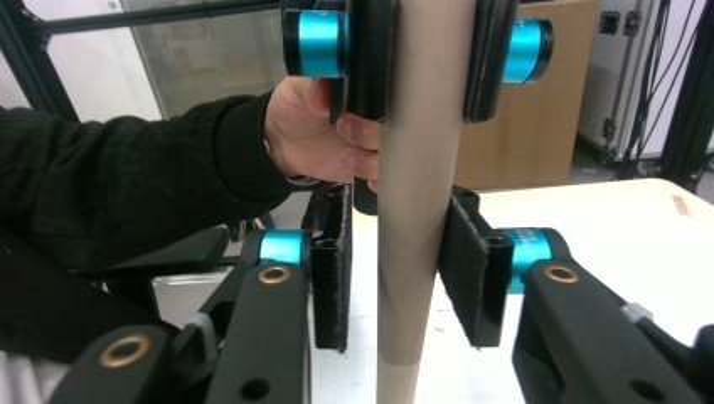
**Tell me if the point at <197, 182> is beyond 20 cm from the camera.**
yep

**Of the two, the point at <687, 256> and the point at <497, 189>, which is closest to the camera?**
The point at <687, 256> is the nearer one.

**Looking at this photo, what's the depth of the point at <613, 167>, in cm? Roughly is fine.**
Somewhere near 196 cm.

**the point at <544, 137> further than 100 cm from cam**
yep

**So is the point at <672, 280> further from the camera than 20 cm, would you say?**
yep

